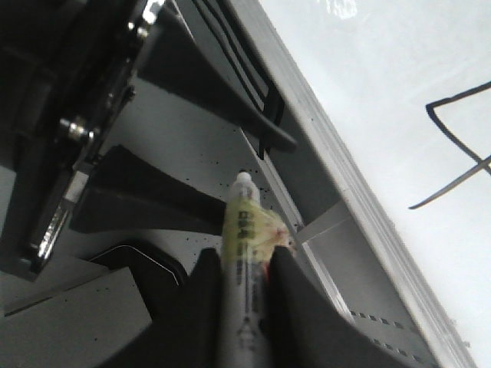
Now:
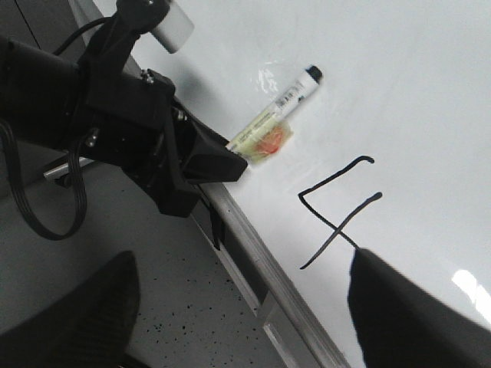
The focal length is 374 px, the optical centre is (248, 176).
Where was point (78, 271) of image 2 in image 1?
hidden
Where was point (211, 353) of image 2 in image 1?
hidden
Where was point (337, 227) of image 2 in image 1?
[482, 159]
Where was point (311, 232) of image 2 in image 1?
[436, 161]
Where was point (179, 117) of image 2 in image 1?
moved
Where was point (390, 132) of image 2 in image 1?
out of view
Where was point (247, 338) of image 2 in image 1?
hidden
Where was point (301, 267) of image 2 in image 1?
[410, 207]
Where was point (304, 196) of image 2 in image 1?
[436, 109]
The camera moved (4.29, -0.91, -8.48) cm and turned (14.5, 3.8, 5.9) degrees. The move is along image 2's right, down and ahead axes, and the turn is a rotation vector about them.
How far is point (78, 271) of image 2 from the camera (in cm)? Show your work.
In image 1: hidden, so can't triangulate
Depth: about 120.0 cm
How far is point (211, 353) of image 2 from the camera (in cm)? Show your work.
In image 1: hidden, so can't triangulate
Depth: about 108.8 cm
